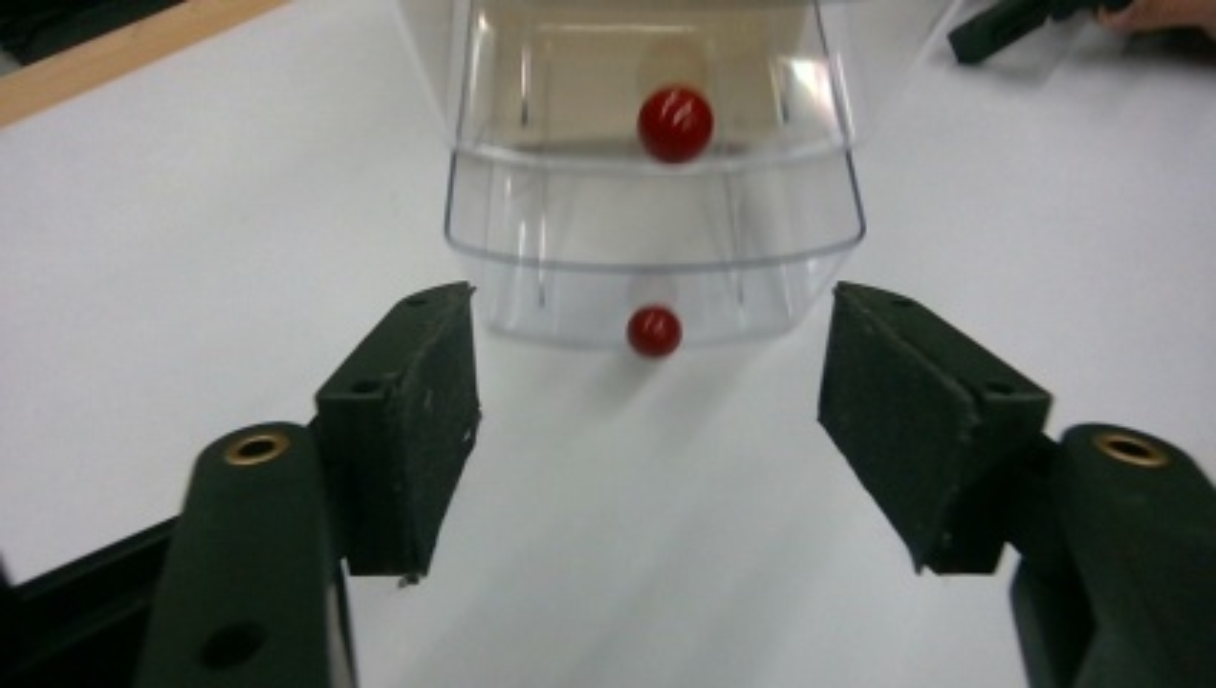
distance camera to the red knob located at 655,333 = 190 millimetres
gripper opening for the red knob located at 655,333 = 17 millimetres
